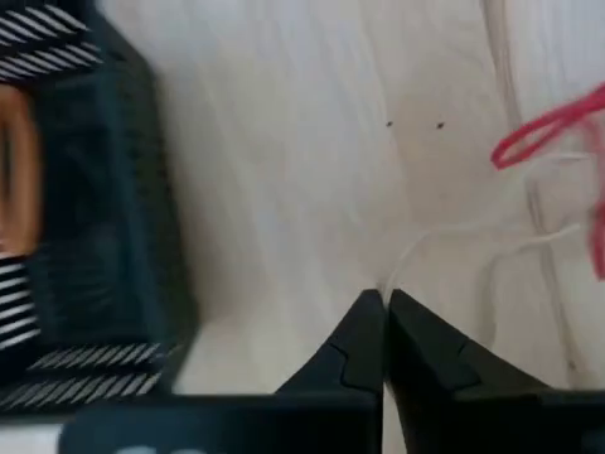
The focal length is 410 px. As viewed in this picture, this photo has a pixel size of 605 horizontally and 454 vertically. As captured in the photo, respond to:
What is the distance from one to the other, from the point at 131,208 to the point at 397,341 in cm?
10.3

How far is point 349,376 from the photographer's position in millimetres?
60

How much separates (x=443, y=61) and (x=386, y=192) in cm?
5.8

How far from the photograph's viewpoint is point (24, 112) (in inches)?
7.61

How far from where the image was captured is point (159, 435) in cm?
3.5

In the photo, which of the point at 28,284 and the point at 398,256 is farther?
the point at 28,284

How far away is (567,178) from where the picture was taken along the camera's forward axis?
0.511 feet

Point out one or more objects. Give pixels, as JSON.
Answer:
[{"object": "thin tan band", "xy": [419, 240]}]

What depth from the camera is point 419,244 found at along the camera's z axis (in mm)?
172

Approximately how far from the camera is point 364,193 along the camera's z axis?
0.17m

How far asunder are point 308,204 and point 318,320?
0.05 meters

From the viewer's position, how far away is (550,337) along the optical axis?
165 mm

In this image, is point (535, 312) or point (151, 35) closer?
point (535, 312)

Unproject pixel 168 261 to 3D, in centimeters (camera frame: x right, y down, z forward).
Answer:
(-5.3, 1.4, 16.9)

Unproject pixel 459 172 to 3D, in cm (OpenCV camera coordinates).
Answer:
(6.5, -2.3, 16.5)

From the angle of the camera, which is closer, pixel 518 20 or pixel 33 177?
pixel 518 20

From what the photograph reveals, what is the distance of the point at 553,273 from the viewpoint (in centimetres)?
16.1

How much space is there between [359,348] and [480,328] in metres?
0.12
